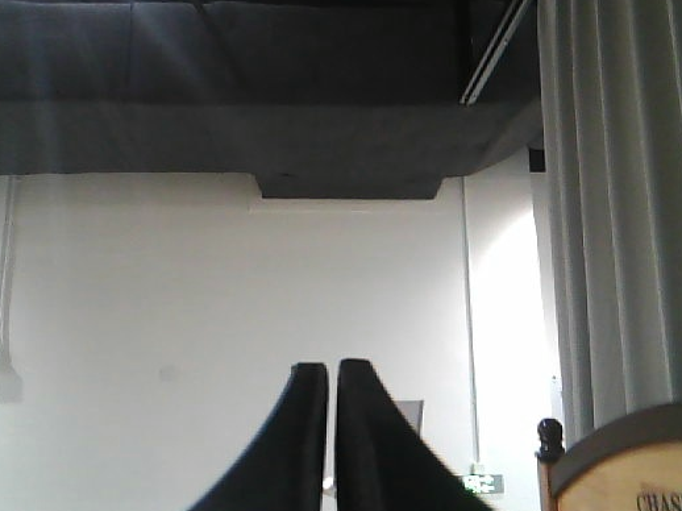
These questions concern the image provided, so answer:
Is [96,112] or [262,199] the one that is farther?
[262,199]

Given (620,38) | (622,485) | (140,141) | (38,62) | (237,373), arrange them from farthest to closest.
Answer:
(237,373)
(140,141)
(38,62)
(620,38)
(622,485)

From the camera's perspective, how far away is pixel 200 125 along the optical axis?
2.600 meters

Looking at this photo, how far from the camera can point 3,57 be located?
233.9 cm

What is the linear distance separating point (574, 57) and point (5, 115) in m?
2.070

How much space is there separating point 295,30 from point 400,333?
1.794 m

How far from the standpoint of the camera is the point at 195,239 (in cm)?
362.3

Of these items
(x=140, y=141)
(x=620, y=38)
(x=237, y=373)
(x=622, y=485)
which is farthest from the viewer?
(x=237, y=373)

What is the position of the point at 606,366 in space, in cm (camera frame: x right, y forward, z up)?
(60.0, 148.8, -25.2)

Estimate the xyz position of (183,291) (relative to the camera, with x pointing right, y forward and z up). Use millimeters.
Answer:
(-869, 3619, -204)

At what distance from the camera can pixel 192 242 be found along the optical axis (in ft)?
11.885

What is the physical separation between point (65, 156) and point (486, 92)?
183.4 centimetres

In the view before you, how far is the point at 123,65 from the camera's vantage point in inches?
94.59

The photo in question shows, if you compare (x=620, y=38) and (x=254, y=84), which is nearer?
(x=620, y=38)

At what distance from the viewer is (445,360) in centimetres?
356.5

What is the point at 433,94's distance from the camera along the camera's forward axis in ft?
8.104

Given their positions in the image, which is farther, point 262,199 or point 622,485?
point 262,199

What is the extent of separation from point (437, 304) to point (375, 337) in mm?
389

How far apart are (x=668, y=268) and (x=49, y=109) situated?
218.7 cm

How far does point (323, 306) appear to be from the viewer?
140.85 inches

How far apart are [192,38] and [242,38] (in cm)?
18.6

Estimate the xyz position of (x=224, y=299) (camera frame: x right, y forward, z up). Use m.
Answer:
(-0.630, 3.551, -0.244)

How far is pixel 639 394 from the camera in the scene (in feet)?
4.470
